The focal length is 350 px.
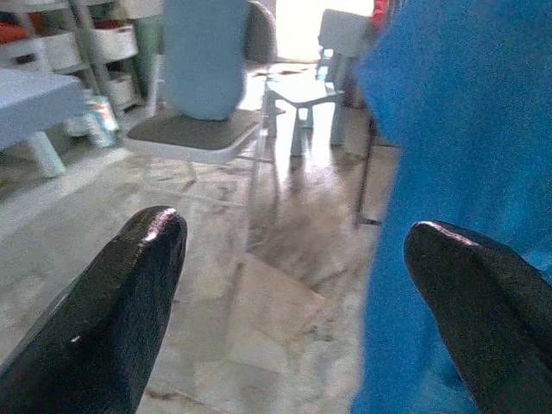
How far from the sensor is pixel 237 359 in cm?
90.2

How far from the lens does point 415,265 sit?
9.8 centimetres

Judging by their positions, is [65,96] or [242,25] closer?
[65,96]

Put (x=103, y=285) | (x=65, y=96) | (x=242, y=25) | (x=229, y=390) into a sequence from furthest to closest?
(x=242, y=25) > (x=229, y=390) > (x=65, y=96) > (x=103, y=285)

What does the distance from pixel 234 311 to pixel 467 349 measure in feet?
3.241

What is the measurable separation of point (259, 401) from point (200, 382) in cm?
15.1

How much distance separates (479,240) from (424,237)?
0.60 inches

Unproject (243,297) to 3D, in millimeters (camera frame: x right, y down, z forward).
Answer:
(-103, 274, 1050)

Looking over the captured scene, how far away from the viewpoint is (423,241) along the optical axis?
9.4 cm

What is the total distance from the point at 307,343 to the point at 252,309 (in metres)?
0.187

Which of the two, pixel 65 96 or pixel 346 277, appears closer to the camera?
pixel 65 96

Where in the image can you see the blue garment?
(466,172)

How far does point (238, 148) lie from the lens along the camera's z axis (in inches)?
39.64

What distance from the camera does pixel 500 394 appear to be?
65 millimetres

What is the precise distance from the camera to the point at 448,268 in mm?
82

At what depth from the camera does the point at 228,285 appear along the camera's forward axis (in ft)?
3.547

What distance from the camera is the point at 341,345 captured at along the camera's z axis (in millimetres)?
937

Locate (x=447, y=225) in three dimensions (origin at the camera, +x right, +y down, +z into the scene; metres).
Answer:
(0.045, 0.005, 0.092)
